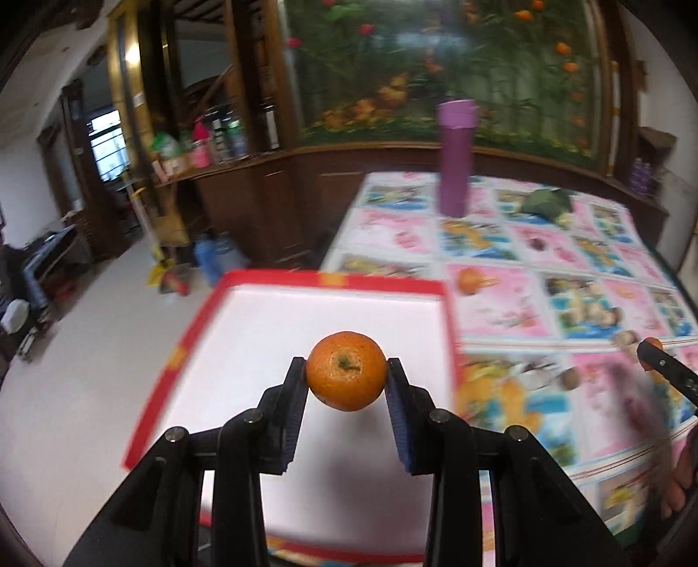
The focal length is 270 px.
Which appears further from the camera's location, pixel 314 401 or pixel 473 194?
pixel 473 194

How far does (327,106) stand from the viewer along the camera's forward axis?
1.154m

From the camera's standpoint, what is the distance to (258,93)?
3.886ft

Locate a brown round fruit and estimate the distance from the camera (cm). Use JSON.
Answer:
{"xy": [569, 378], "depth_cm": 19.4}

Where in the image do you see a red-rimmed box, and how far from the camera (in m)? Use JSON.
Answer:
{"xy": [305, 314], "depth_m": 0.287}

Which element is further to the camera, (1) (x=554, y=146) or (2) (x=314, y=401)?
(1) (x=554, y=146)

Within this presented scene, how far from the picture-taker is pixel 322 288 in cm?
30.5

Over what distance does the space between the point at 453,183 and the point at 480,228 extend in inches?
3.68

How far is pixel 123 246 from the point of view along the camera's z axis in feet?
8.383

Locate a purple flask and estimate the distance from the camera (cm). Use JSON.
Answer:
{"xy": [455, 156], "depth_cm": 38.5}

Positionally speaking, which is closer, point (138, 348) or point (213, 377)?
point (213, 377)

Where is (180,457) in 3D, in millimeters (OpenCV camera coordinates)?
(-47, 46, 55)

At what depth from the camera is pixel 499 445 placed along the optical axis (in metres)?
0.064

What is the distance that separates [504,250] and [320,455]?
0.382m

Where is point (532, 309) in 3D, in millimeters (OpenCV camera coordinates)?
(228, 17, 272)

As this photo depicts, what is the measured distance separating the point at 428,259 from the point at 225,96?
184.1cm

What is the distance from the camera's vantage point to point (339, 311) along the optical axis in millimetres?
289

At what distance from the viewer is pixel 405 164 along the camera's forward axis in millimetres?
1201

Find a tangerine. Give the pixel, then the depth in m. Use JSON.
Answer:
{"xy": [346, 370], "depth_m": 0.105}

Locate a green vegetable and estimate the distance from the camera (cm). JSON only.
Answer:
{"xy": [547, 203], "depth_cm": 41.7}

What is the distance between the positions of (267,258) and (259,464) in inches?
64.45

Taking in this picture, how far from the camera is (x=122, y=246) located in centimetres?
254.1
